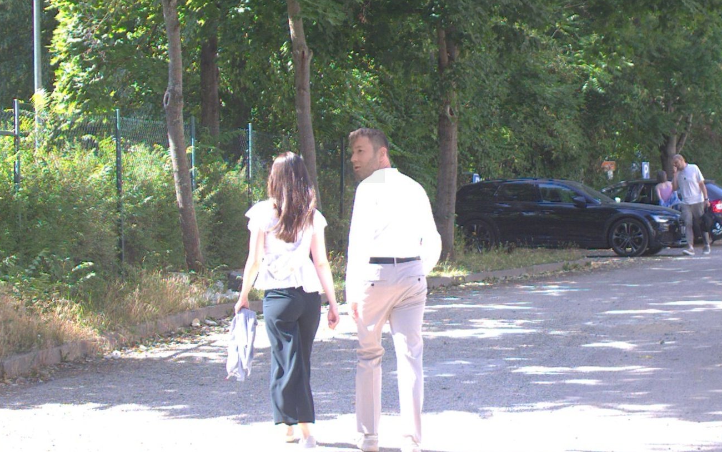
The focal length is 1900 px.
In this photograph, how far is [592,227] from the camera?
3544cm

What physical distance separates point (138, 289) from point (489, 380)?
493 centimetres

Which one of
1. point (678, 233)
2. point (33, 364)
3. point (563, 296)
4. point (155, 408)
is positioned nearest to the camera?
point (155, 408)

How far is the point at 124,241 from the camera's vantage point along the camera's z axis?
64.6 feet

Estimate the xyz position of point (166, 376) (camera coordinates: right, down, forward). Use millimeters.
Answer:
(-1484, 1137, 14493)

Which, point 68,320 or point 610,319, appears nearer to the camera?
point 68,320

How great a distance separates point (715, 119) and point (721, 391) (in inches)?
1360

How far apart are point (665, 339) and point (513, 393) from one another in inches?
153

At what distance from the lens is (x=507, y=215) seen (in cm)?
3594

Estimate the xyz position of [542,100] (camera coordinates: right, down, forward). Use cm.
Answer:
(383, -263, 4028)

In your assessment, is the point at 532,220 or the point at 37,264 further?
the point at 532,220

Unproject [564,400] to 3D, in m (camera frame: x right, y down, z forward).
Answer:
(1.37, 1.16, 12.79)

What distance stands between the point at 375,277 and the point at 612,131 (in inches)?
1403

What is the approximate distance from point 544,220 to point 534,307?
594 inches

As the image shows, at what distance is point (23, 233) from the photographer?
17.0 metres

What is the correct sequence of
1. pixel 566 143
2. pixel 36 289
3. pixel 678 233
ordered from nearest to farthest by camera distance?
pixel 36 289
pixel 678 233
pixel 566 143

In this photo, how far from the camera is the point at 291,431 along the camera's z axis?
10168 millimetres

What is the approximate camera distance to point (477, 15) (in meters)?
25.2

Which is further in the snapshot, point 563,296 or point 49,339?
point 563,296

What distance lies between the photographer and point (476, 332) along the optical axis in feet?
58.6

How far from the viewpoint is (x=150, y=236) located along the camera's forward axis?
2088 centimetres

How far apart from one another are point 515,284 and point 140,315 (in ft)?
27.6

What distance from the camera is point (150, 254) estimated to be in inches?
829
